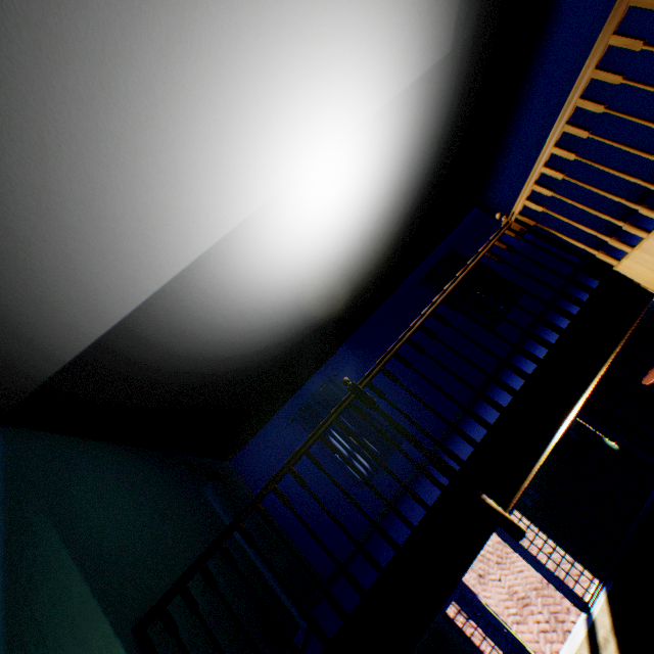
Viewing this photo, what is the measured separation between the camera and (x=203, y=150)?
9.19ft

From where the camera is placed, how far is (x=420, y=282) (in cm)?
878

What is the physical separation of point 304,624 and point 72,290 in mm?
4926

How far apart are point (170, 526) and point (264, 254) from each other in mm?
3383

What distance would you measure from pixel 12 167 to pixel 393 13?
374cm

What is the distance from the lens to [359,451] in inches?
277

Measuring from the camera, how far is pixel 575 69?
607cm

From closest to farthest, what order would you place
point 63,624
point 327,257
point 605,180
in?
point 63,624 < point 327,257 < point 605,180

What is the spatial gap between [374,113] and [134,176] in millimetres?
3013

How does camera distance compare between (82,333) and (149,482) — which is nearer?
(82,333)

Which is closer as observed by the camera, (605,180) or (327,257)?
(327,257)

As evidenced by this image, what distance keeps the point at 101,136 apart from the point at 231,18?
1.27m

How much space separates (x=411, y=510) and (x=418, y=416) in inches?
143

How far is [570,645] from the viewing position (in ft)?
18.4

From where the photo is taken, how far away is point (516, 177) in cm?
831

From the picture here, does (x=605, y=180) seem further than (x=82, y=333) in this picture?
Yes

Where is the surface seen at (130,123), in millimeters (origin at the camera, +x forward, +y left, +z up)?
(2303, 1385, 1436)

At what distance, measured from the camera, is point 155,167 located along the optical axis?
260 centimetres

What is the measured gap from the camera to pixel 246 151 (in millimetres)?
3107

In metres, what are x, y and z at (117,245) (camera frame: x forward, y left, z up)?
(2.74, 1.76, 0.68)

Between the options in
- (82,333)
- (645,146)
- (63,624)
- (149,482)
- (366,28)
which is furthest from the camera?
(645,146)

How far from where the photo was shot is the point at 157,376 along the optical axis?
4.07 meters

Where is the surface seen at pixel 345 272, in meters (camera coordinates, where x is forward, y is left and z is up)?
(6.13, -0.35, 1.03)
